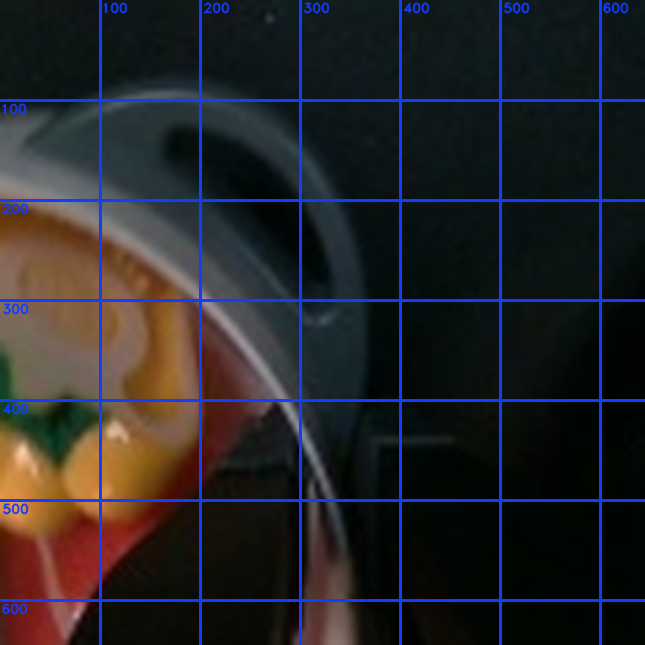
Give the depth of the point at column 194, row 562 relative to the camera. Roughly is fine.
9 cm.
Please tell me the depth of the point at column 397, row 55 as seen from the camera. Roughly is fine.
15 cm.
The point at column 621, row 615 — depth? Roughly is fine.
8 cm.
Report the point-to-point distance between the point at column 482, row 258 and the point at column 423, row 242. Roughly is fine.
1 cm.
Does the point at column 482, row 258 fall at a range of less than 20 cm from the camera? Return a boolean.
True
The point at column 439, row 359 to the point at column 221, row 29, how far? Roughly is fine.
6 cm.
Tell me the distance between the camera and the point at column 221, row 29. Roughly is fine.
15 cm.
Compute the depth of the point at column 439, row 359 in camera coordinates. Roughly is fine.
17 cm.
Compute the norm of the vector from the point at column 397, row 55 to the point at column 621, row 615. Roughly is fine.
9 cm.
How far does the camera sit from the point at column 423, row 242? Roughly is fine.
16 cm.
